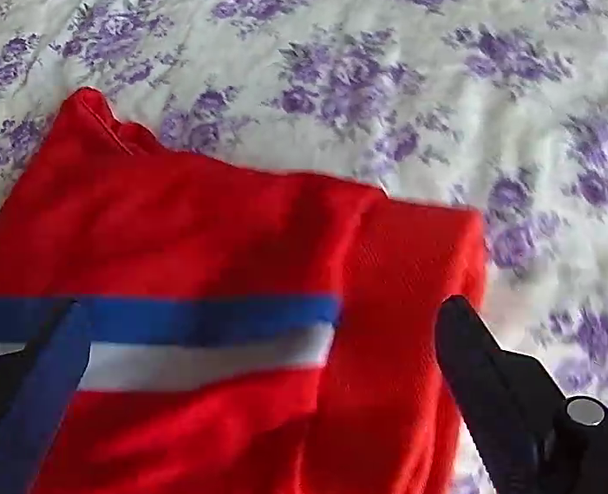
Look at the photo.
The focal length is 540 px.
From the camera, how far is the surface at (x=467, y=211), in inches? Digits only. 6.4
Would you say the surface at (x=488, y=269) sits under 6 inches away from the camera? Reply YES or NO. NO
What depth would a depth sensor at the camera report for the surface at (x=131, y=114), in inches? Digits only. 11.1
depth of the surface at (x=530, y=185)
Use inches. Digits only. 9.2
